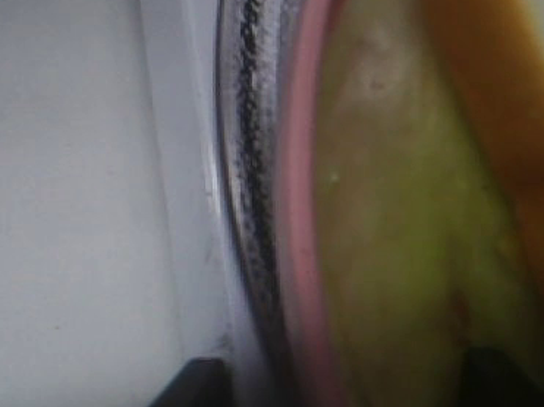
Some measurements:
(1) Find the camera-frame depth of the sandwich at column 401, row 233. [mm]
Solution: 110 millimetres
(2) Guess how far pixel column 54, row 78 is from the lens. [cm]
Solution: 16.9 centimetres
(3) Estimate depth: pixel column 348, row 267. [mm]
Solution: 107 millimetres
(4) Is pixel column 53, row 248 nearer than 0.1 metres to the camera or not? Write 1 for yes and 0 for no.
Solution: 0
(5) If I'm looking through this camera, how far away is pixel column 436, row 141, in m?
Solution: 0.114 metres
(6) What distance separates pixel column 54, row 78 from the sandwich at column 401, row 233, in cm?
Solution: 9.5 centimetres
